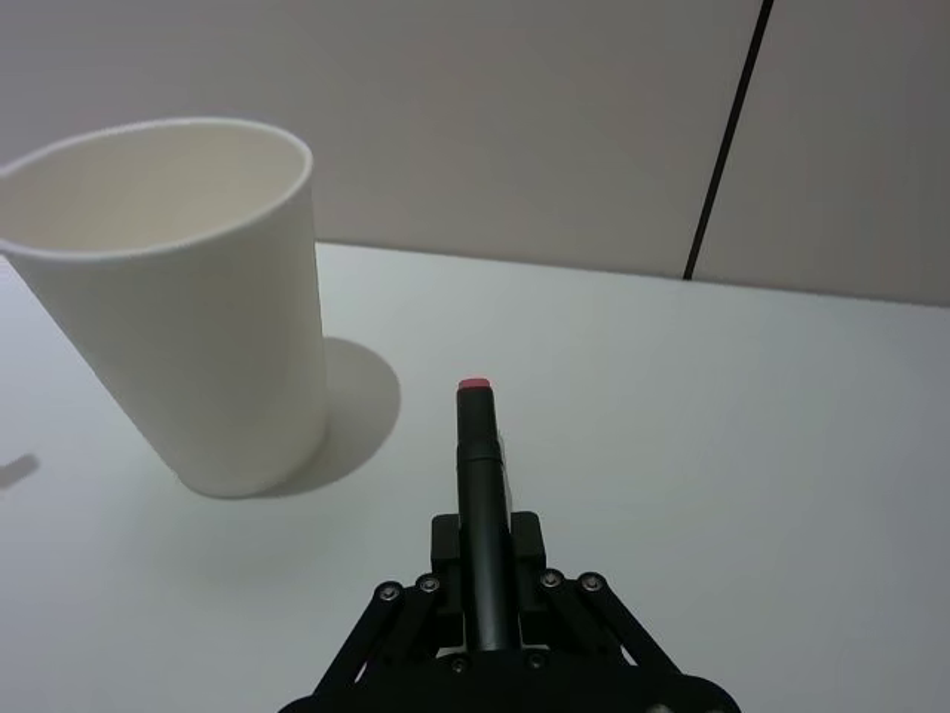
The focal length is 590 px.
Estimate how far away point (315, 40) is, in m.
0.29
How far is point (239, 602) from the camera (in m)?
0.20
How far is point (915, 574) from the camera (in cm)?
20.3
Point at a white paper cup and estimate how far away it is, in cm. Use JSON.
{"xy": [134, 201], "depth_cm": 19.8}
